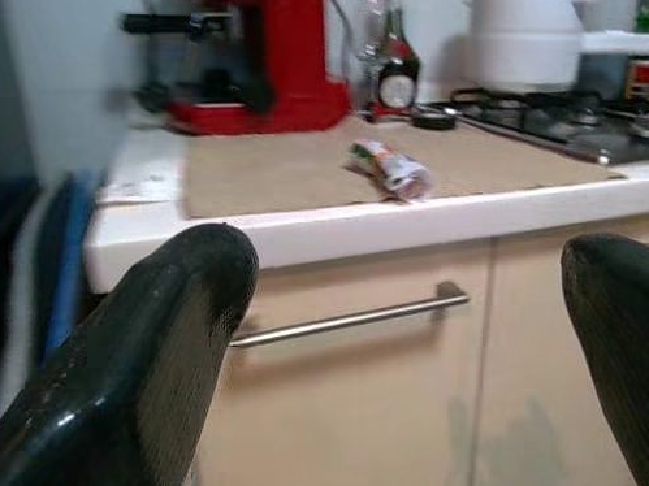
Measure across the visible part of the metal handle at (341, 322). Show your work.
Physical span ~ 20.0 cm
Edges: (243, 348), (462, 291)
Span in the image = sqrt((462 - 243)**2 + (348 - 291)**2) = 226 px
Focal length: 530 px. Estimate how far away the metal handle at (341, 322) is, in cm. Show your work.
Depth = focal length * physical span / span in the image = 530 * 20.0 / 226 = 46.9 cm
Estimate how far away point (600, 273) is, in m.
0.087
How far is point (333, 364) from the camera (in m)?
0.463
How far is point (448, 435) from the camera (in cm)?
54.6
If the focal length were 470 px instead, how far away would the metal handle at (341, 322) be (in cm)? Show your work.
Depth = focal length * physical span / span in the image = 470 * 20.0 / 226 = 41.6 cm
